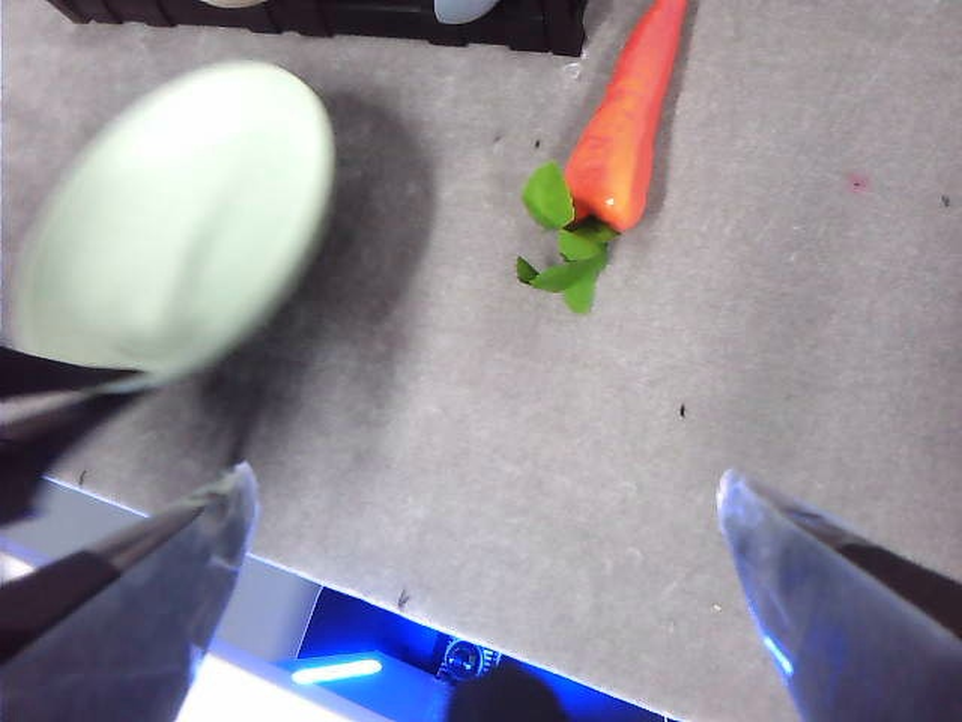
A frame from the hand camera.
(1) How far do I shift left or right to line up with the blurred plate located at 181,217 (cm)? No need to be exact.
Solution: The left/right gap between the gripper fingers and the blurred plate located at 181,217 measures 18 centimeters to the left.
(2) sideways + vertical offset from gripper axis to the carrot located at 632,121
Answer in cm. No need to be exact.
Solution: In gripper coordinates, pointing the fingers straight at the carrot located at 632,121 calls for a shift of 7 centimeters to the right and 6 centimeters up.
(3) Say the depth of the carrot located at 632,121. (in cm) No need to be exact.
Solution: Seen from the camera, the carrot located at 632,121 lies at a depth of 32 centimeters.
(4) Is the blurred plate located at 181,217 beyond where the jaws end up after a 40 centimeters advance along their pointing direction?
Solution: no
